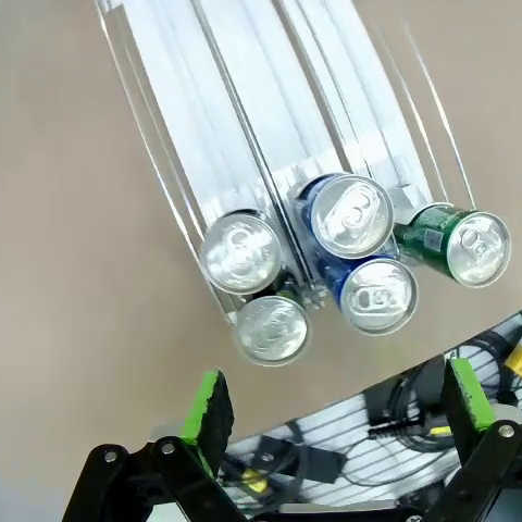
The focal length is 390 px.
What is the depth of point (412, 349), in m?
0.42
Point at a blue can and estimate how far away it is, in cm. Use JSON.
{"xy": [346, 211], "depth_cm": 23.6}
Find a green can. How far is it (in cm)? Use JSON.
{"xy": [464, 244], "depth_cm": 24.7}
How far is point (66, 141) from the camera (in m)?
0.33
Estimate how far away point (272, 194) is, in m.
0.36
